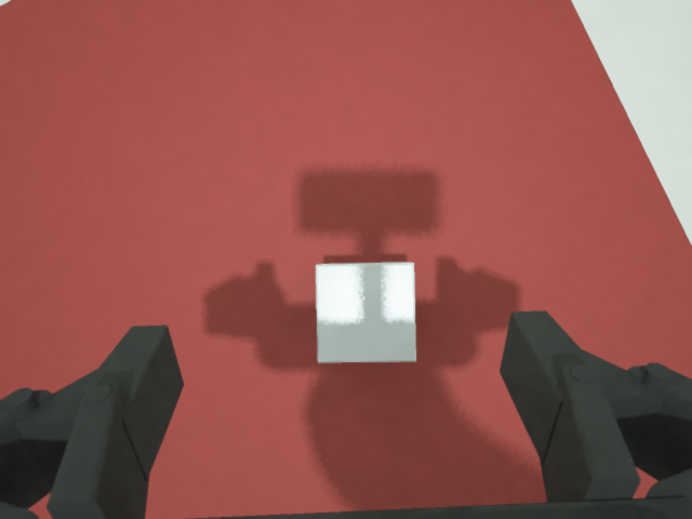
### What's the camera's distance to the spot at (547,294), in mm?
247 mm.

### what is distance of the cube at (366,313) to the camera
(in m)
Looks like 0.207 m.

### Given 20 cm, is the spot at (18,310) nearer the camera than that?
no

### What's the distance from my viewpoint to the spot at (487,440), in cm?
24.9 cm, roughly.

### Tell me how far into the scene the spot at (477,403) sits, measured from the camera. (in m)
About 0.249 m.

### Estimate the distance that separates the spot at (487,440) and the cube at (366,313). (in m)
That's roughly 0.110 m.

